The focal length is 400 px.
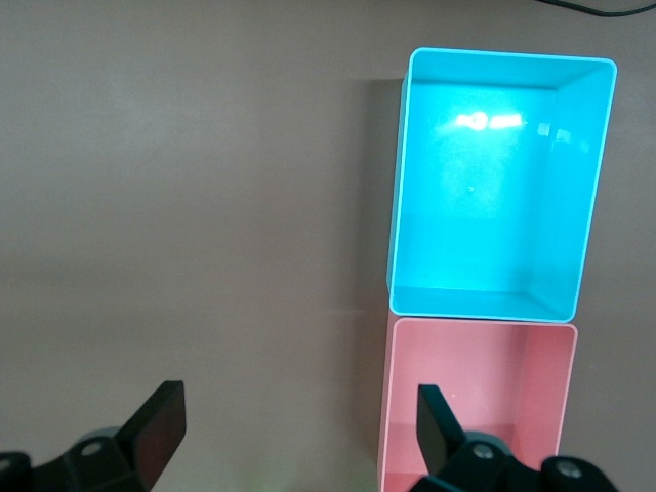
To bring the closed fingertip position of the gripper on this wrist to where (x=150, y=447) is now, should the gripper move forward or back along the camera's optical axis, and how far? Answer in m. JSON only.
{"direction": "back", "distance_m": 0.043}

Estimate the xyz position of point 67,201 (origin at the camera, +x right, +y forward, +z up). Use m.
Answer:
(-0.388, 0.579, 0.068)

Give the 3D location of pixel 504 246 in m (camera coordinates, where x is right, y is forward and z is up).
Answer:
(0.260, 0.591, 0.002)

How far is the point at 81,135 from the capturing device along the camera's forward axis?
22.19 inches

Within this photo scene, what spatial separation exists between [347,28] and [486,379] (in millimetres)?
562

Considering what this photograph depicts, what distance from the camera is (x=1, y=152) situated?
1.862 ft

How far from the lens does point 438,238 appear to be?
0.590 m

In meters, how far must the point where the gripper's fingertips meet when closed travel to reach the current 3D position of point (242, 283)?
0.453

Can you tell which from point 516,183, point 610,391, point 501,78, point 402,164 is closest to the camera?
point 402,164

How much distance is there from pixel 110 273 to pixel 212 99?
0.301 m

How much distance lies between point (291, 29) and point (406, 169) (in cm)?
25.0

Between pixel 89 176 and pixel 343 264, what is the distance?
0.393 metres

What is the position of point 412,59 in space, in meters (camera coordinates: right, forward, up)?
(0.094, 0.452, 0.215)

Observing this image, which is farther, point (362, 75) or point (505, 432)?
point (505, 432)

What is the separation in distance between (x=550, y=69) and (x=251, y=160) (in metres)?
0.404

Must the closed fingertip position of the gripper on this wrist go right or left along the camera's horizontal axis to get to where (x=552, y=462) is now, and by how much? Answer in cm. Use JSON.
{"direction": "right", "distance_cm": 6.7}

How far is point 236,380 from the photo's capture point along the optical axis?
0.627 meters

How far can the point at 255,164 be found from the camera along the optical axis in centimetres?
57.0

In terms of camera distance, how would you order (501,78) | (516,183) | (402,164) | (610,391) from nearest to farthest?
(402,164) < (501,78) < (516,183) < (610,391)

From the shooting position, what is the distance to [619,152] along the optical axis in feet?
1.855

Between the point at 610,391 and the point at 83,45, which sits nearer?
the point at 83,45

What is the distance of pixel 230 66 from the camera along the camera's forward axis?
0.547 meters

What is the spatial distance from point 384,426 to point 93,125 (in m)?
0.597

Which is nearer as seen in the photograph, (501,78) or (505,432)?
(501,78)

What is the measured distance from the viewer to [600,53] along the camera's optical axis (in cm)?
54.4

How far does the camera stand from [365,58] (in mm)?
546

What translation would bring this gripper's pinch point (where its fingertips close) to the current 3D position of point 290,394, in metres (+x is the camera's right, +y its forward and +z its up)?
(-0.053, 0.467, -0.174)
